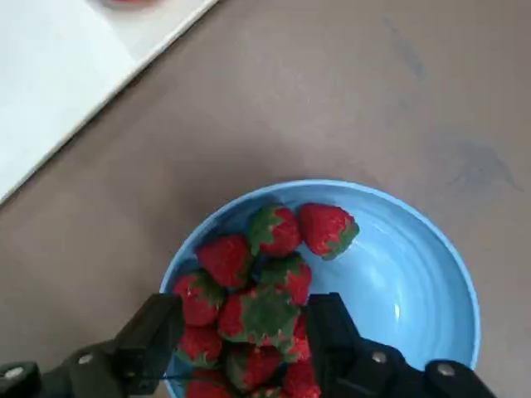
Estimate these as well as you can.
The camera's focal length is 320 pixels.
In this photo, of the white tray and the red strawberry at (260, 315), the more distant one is the white tray.
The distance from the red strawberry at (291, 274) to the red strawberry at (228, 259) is 4 cm.
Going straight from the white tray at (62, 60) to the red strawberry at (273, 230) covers 17 cm.
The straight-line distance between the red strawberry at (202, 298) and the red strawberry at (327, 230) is 8 cm.
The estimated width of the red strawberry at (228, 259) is 3 cm.
